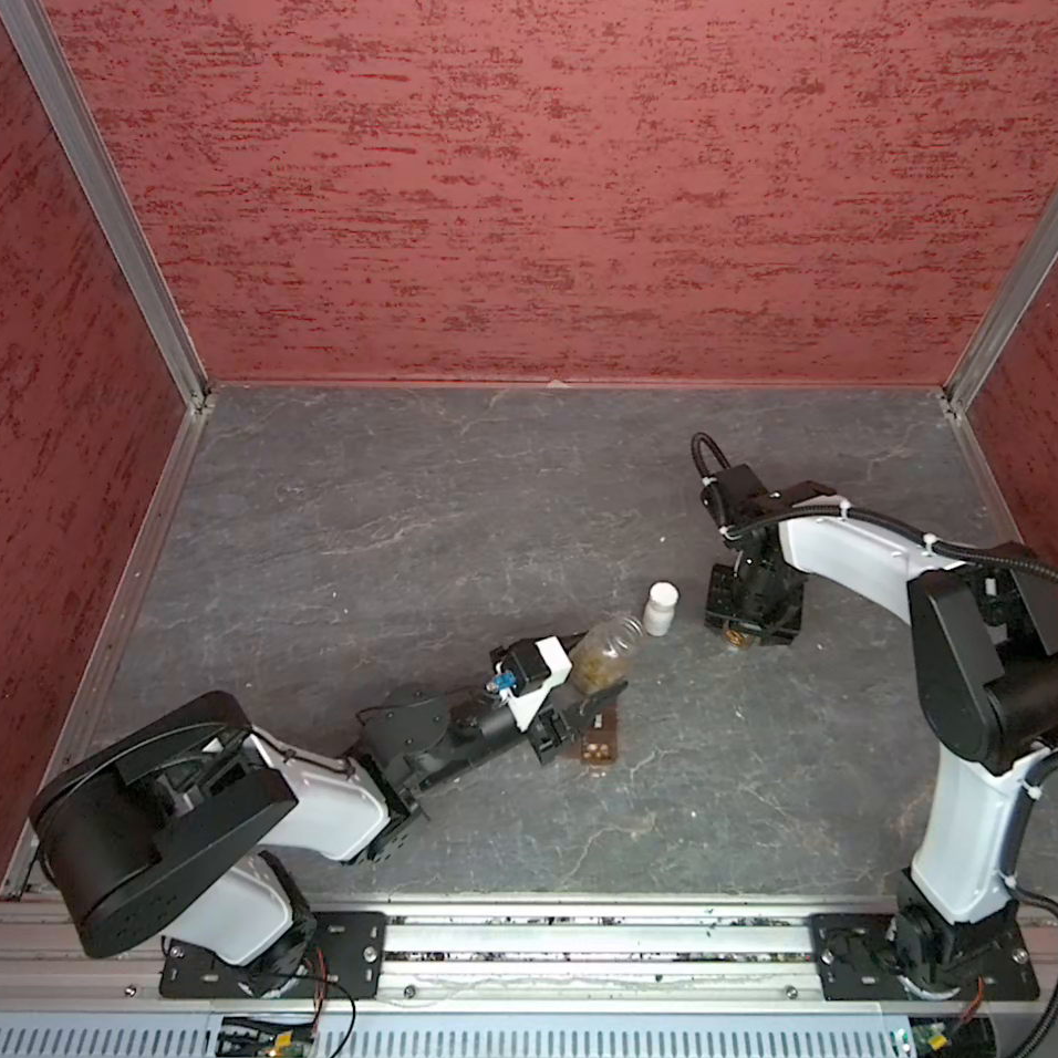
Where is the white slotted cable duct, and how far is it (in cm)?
(878, 1038), 72.3 cm
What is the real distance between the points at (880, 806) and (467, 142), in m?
0.879
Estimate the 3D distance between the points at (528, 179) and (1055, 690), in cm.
76.9
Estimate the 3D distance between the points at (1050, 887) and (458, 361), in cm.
97.4
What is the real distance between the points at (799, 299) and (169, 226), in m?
0.866
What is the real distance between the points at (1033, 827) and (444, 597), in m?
0.694
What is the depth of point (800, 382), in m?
1.276
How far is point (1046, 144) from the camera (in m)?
0.963
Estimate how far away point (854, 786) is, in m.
0.871
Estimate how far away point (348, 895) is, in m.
0.805
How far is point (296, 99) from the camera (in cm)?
91.7
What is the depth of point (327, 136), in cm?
94.6
